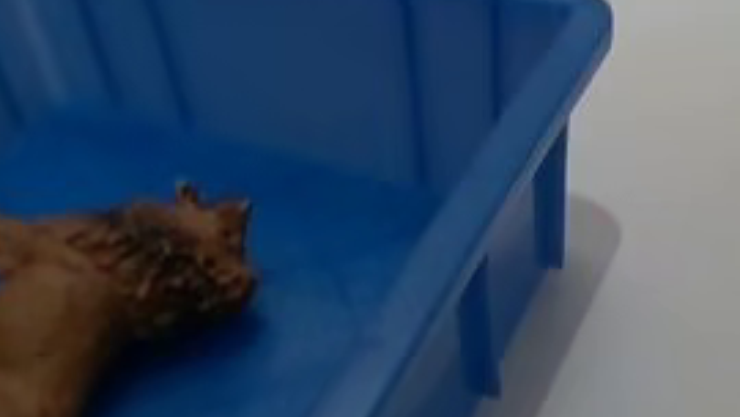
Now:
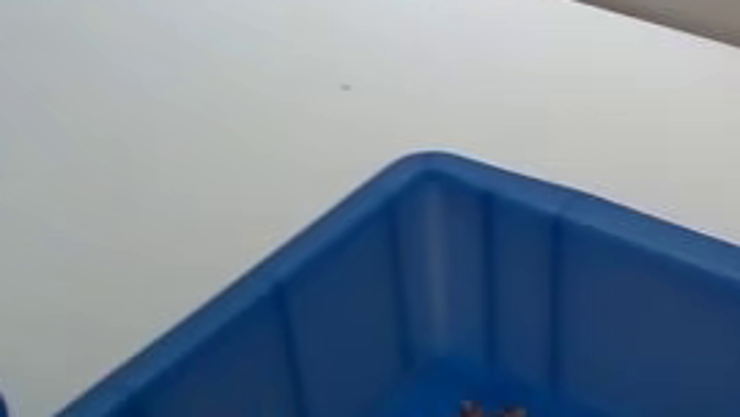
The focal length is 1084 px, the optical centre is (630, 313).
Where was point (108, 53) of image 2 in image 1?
out of view
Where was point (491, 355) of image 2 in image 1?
[114, 99]
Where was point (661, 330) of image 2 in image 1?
[270, 32]
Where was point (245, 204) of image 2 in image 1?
out of view
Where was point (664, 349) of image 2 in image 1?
[280, 55]
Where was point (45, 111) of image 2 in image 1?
out of view
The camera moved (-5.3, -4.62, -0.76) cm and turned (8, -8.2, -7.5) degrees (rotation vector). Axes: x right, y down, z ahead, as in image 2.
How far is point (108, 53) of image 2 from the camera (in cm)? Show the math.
Match in image 1: out of view, so can't triangulate
Depth by eye ≈ 49.3 cm
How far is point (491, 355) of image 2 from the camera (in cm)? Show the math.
Match in image 1: (114, 99)
Lens distortion: small
Corrected for the turn = (114, 99) rotated by (-8, 8.2, 7.5) degrees = (321, 209)
Disparity in x = 321 - 491 = -170 px
Pixels from centre = 321 - 630 = -309 px
Depth = (focal length × move right - pixels from centre × move ahead) / disparity = (1084 × (-5.3) - (-309) × (-0.76)) / (-170) = (-5745.2 - 234.84) / (-170) = -5980.04 / (-170) = 35.2 cm
